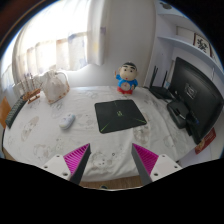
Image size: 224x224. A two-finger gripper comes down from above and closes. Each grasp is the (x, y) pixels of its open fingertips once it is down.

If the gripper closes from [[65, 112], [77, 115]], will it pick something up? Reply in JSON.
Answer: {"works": false, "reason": "slips"}

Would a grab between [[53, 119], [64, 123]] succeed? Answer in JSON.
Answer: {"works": false, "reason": "finger_hits_object"}

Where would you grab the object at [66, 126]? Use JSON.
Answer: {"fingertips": [[63, 116], [69, 128]]}

